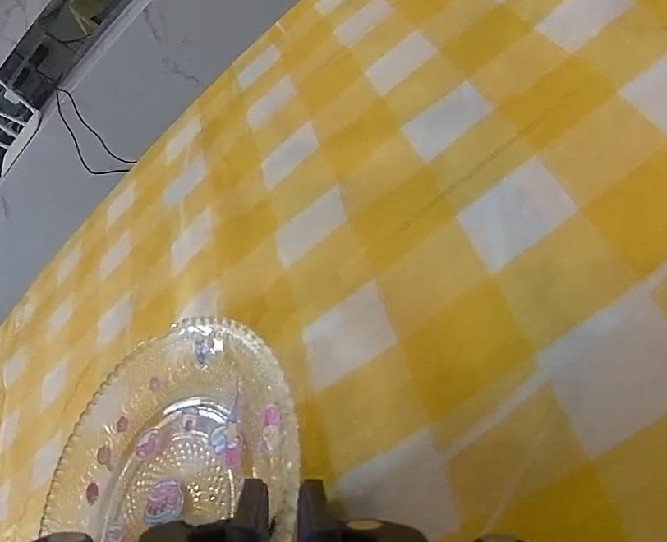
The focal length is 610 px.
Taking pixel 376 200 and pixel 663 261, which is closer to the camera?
pixel 663 261

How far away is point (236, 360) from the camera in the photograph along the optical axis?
0.19 meters

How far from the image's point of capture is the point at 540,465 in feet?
0.41

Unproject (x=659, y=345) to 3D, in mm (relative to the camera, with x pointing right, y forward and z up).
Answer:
(72, 121, -14)

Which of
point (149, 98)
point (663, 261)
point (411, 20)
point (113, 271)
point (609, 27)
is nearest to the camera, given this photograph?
point (663, 261)

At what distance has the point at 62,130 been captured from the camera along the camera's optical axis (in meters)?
1.48

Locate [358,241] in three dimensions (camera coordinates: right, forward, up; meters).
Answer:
(0.008, 0.206, 0.010)

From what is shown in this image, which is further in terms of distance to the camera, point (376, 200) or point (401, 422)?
point (376, 200)

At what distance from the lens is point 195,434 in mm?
182

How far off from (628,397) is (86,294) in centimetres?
31.1

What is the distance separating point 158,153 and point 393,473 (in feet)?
0.97

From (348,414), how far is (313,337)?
0.108 ft

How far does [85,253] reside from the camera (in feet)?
1.27

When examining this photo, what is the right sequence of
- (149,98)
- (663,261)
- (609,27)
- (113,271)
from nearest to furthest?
(663,261)
(609,27)
(113,271)
(149,98)

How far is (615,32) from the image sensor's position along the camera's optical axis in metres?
0.17

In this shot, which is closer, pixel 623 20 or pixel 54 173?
pixel 623 20

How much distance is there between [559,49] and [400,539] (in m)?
0.17

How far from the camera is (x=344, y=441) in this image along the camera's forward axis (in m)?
0.16

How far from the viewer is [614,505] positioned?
110 millimetres

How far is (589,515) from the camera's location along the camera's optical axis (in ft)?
0.37

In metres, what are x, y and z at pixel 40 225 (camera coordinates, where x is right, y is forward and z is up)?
(-0.836, 1.634, 0.149)

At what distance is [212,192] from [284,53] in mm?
95
